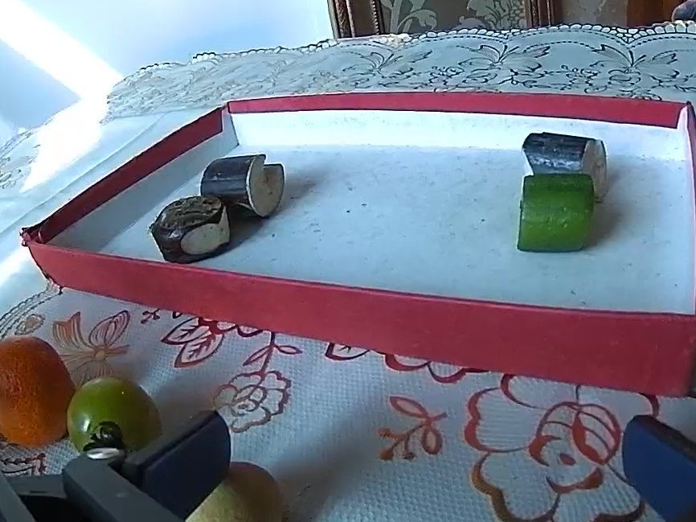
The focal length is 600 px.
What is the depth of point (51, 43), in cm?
76.7
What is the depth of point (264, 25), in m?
0.888
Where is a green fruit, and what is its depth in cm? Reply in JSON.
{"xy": [115, 404], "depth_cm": 17.1}
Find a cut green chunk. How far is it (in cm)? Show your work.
Pixel: (557, 204)
Endpoints: (556, 174), (556, 251)
Apparent size = 251 − 174 = 77 px
True size ≈ 3.1 cm
Depth = focal length × true size / apparent size = 600 × 3.1 / 77 = 24.2 cm
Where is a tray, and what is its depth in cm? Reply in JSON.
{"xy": [387, 248], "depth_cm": 27.2}
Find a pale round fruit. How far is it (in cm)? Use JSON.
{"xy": [240, 516], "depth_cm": 14.4}
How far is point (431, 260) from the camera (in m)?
0.259
